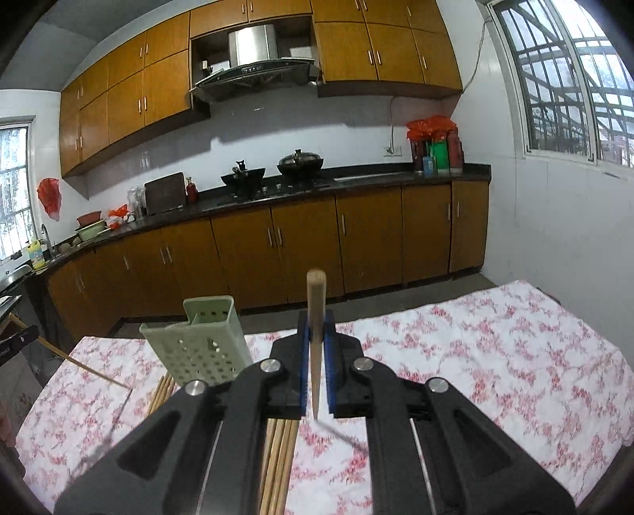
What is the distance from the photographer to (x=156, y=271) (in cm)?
145.5

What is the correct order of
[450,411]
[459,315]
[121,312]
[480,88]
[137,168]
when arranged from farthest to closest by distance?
[137,168]
[121,312]
[480,88]
[459,315]
[450,411]

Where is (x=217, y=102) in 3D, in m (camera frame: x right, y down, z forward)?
(-0.796, -1.274, 1.573)

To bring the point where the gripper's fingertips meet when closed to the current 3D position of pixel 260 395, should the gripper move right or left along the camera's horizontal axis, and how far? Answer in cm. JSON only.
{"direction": "left", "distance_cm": 1.8}

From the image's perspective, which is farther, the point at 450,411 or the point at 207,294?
the point at 207,294

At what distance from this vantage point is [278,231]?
1.428 metres

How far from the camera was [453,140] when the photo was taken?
5.118 feet

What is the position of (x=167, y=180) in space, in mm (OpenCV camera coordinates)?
(-1256, -669, 1724)

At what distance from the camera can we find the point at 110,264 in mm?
1398

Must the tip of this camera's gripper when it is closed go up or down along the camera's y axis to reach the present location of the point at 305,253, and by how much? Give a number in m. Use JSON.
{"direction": "up", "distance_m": 0.068}

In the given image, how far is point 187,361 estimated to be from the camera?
0.907 ft

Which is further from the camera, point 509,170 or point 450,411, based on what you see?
point 509,170

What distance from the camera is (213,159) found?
5.731 ft

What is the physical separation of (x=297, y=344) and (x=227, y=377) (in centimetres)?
26.9

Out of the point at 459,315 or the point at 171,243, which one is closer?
the point at 459,315

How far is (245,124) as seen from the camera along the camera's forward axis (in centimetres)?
167.8

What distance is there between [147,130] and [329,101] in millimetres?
1472

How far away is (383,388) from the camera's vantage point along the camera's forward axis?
67mm

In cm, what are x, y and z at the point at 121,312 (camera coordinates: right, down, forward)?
(-166.0, 46.5, 156.4)

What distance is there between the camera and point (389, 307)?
59.29 inches

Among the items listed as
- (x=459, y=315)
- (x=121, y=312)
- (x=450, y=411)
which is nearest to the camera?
(x=450, y=411)

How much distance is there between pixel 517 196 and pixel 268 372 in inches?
69.70

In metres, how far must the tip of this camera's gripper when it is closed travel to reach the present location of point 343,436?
0.214

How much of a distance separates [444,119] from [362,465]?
7.349 feet

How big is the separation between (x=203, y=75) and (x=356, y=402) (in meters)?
2.216

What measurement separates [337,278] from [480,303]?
1.161m

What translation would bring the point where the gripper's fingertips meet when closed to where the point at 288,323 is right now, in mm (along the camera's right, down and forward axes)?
(-172, 377, 1390)
